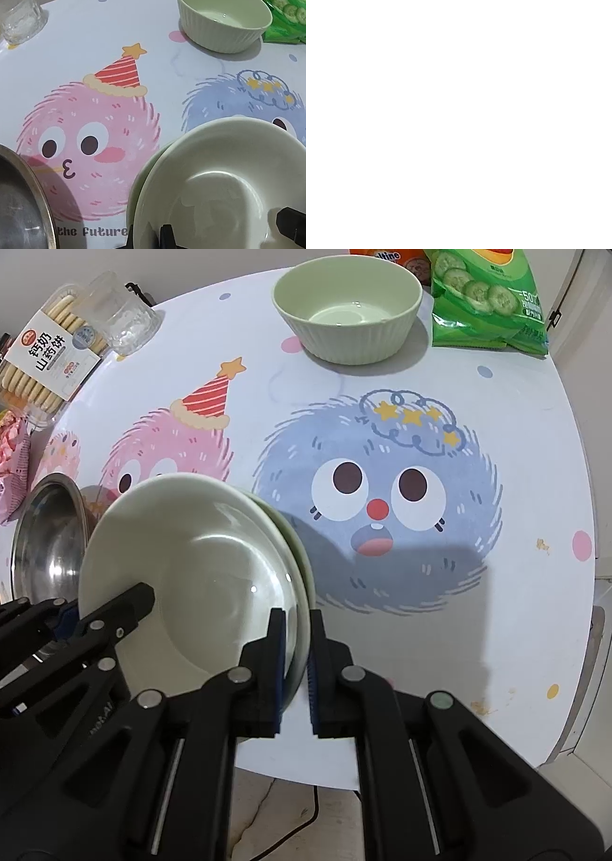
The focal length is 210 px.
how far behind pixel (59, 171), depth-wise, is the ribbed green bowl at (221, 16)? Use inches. About 3.3 in
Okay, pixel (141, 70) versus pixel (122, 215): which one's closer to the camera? Pixel (122, 215)
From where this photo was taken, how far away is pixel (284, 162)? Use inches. About 4.2 in
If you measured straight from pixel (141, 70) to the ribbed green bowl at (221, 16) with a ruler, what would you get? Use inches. About 6.3 in
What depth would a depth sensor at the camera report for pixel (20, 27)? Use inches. About 10.1 in
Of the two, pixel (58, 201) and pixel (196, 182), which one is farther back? Pixel (58, 201)
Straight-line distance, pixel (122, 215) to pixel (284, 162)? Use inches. About 5.6 in
